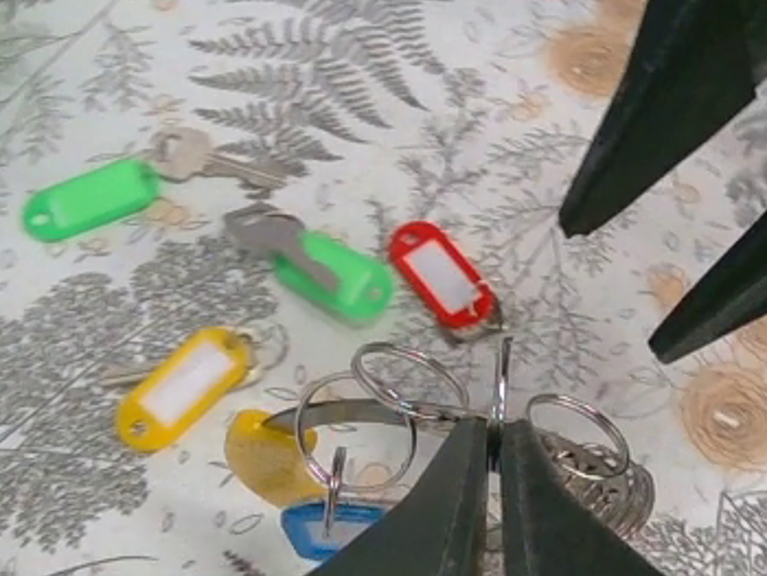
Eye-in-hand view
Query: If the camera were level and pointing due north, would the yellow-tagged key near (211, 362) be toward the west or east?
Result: West.
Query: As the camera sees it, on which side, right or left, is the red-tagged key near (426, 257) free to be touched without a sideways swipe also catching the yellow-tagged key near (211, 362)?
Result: Right.
